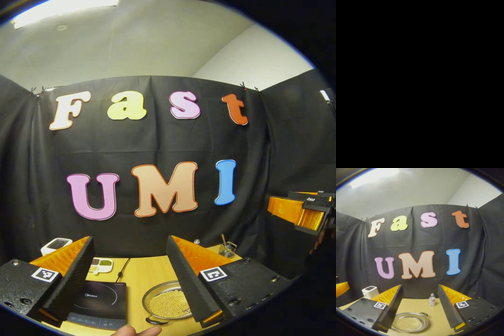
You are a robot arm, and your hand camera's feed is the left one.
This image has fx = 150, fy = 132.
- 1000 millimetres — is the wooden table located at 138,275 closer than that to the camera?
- Yes
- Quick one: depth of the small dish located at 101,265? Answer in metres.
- 0.559 metres
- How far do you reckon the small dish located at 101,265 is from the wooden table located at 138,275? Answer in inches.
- 8.2 inches
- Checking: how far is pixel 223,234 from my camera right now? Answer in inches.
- 32.4 inches
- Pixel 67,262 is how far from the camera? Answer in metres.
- 0.070 metres
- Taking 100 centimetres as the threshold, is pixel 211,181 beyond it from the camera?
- No
